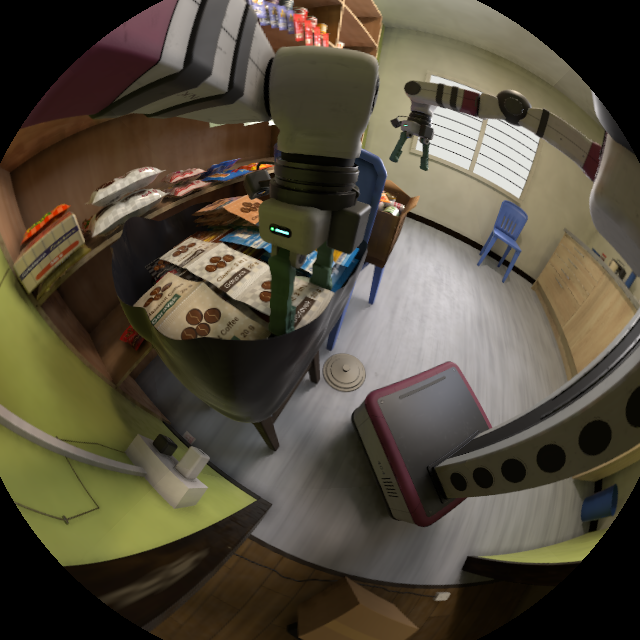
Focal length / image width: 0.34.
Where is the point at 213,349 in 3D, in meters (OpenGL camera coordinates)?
(-0.079, -0.022, -0.146)

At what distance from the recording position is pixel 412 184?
1.968 meters

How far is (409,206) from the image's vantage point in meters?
0.566

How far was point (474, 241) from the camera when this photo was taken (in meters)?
1.996

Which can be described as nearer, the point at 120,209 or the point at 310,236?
the point at 310,236

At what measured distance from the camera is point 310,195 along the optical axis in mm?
122

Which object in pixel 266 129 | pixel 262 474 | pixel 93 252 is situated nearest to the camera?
pixel 93 252

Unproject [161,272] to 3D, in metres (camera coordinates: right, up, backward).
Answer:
(-0.246, 0.074, -0.264)

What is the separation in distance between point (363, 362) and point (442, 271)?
1.147 meters

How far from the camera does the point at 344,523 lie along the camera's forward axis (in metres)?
0.462

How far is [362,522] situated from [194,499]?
22.87 inches

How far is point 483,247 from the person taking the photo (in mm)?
1830

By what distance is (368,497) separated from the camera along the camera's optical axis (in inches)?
20.75

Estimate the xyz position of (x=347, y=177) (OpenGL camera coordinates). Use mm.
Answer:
(18, 95, -120)

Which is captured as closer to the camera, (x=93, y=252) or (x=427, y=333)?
(x=93, y=252)

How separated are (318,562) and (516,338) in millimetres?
1729

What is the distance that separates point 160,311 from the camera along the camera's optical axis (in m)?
0.198

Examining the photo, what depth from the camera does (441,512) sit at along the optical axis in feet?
1.043

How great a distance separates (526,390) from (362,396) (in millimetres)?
1090

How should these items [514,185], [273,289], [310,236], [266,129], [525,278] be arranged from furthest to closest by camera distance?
[525,278] → [514,185] → [266,129] → [273,289] → [310,236]

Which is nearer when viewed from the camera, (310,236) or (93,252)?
(310,236)

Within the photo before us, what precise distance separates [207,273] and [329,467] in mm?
672

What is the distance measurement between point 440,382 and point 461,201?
91.04 inches
